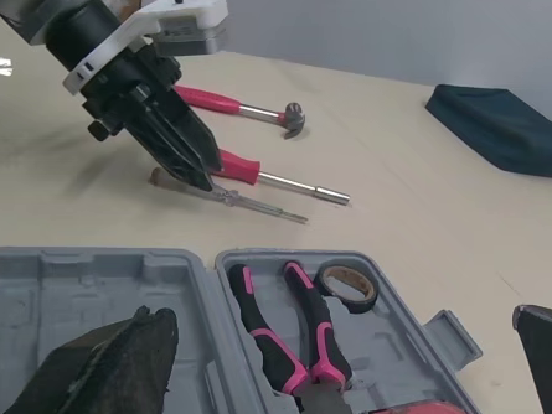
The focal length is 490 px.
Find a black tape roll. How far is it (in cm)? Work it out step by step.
Pixel: (355, 283)
Edge pixels: (321, 268), (373, 304)
Size in the image = sqrt((373 - 321)**2 + (304 - 268)**2) = 63 px
True size ~ 4.6 cm
Distance = focal length * true size / size in the image = 490 * 4.6 / 63 = 35.8 cm
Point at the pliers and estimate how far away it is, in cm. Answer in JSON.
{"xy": [316, 387], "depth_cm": 25.8}
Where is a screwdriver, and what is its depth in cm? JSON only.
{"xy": [242, 170], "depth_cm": 44.1}
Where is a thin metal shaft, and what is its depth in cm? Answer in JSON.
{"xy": [319, 192], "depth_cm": 46.5}
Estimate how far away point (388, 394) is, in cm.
28.1
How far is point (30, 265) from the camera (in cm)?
26.4
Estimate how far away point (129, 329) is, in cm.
7.9
